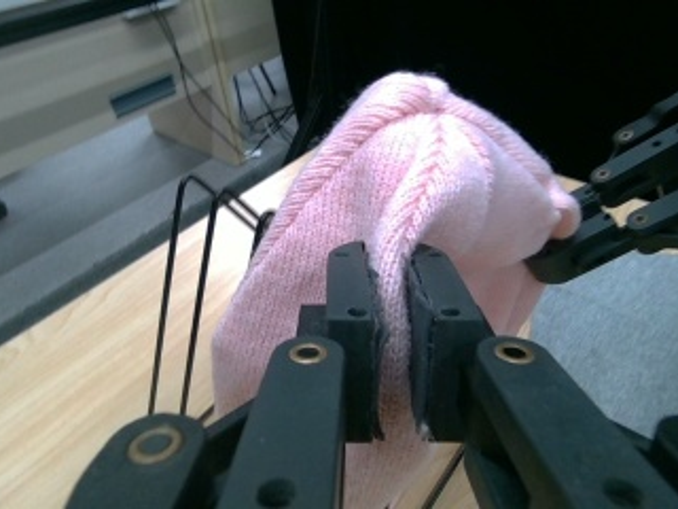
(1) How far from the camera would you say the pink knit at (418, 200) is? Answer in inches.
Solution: The depth is 4.1 in.
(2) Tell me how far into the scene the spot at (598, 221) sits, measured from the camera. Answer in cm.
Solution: The depth is 19.0 cm.
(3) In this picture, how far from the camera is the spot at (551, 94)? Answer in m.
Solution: Looks like 1.081 m.
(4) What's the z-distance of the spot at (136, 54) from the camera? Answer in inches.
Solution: Roughly 51.5 in.
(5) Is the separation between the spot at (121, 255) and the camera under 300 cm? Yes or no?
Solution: Yes.
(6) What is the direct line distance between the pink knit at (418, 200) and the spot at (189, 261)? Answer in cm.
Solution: About 38.6 cm, straight-line.
